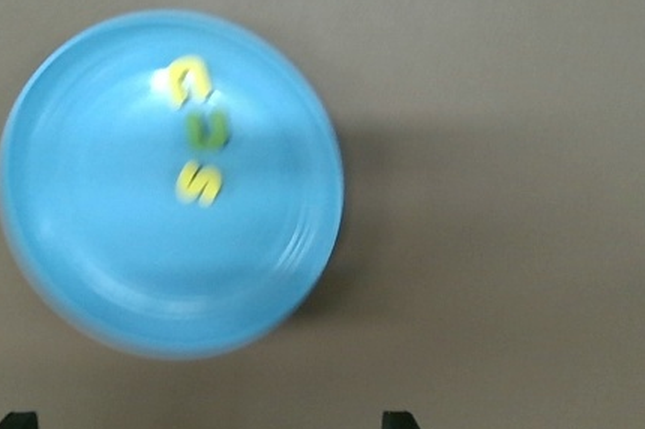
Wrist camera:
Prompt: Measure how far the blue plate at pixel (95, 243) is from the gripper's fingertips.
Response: 21.5 cm.

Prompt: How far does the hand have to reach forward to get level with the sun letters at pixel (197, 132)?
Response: 18.1 cm.

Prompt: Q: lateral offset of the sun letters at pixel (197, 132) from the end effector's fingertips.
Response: Left: 2.0 cm.

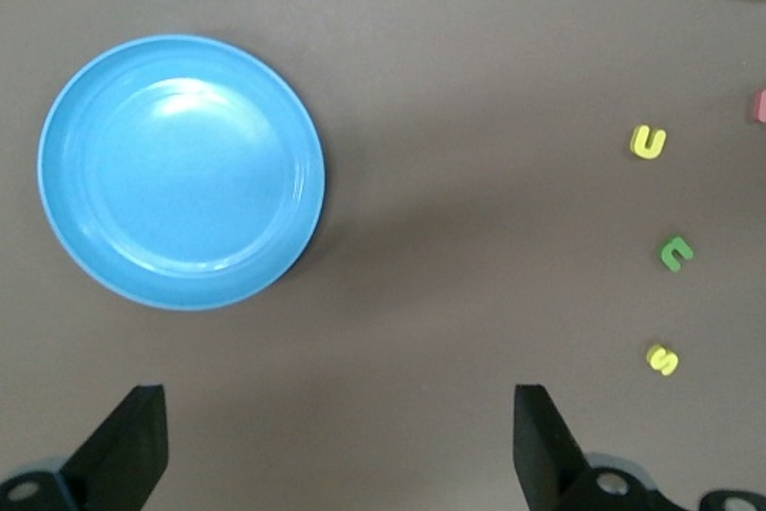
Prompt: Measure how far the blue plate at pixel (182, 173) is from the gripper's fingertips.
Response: 30.6 cm.

